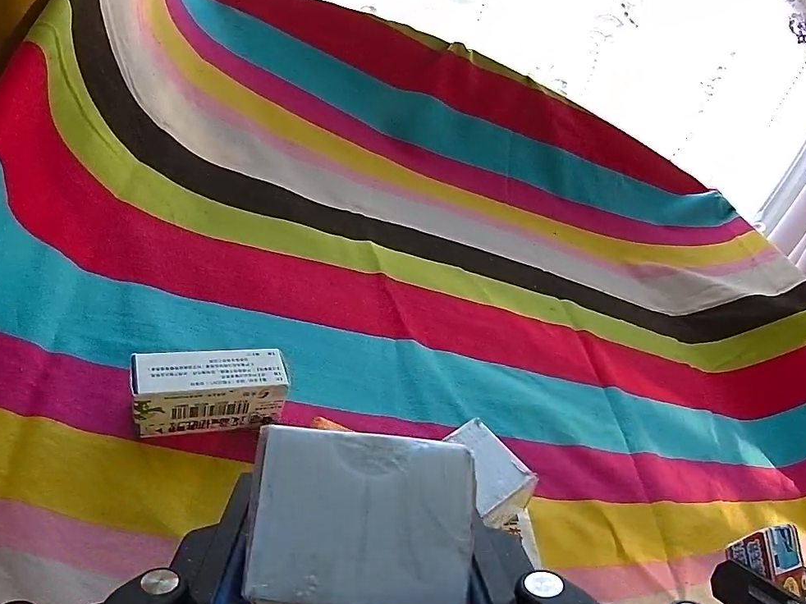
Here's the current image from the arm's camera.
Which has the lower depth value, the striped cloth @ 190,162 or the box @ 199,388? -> The box.
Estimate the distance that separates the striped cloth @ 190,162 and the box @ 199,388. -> About 23.3 centimeters.
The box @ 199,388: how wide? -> About 3.8 centimeters.
